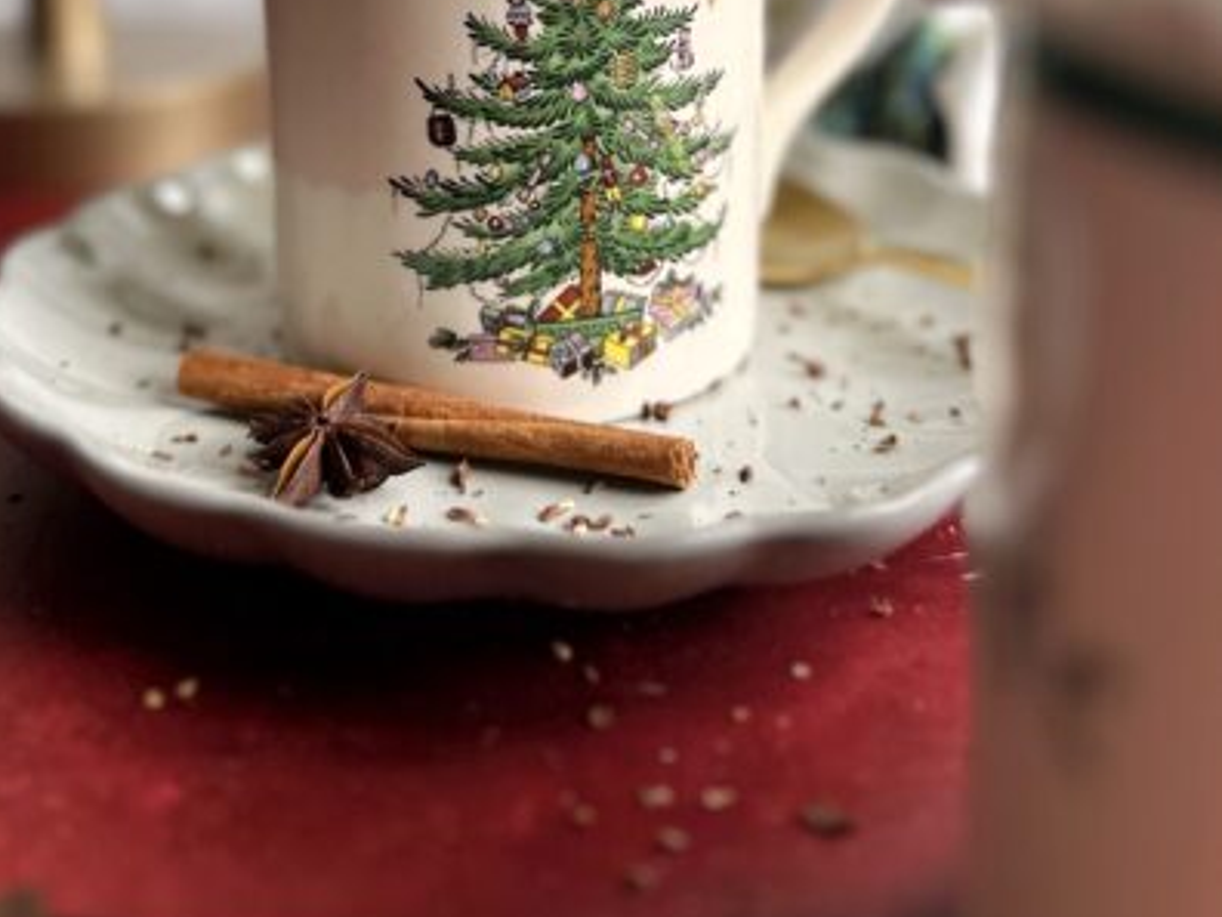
distance from the white ceramic mug at <541, 75> to the cinnamon stick at <442, 418>: 5.2cm
the spot at pixel <1041, 118> distance to camera: 28.6cm
more distant: the spot at pixel <1032, 702> or the star anise pod at <325, 446>: the star anise pod at <325, 446>
range to the spot at pixel <455, 199>: 42.2cm
the cinnamon stick at <442, 418> observed depth: 41.6cm
